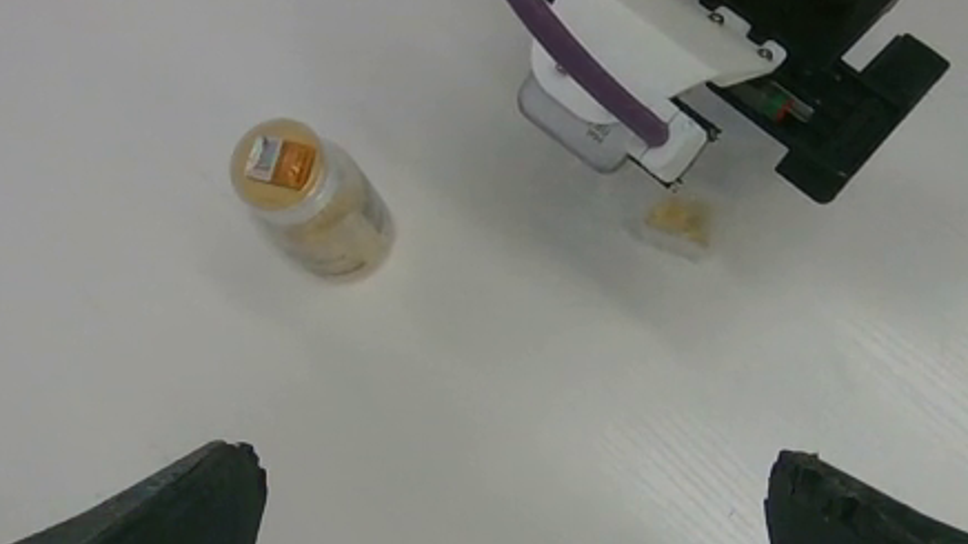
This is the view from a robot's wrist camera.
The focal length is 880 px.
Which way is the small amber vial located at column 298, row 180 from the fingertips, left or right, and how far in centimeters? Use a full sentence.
The side offset from the fingertips to the small amber vial located at column 298, row 180 works out to 8.6 cm left.
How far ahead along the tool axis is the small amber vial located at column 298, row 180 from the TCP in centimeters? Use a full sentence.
Moving straight along its axis, the tool tip reaches the level of the small amber vial located at column 298, row 180 after 19.1 cm.
